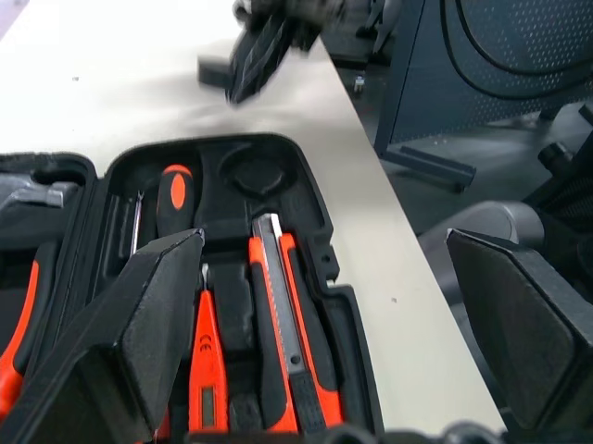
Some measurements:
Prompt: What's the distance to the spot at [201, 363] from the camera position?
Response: 179 millimetres

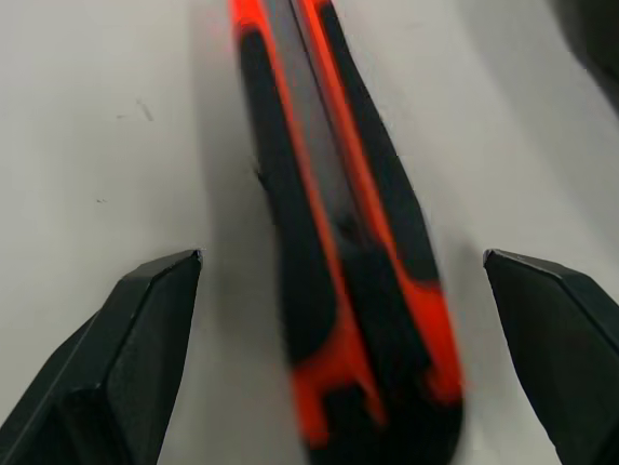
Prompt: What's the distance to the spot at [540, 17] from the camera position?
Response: 142 millimetres

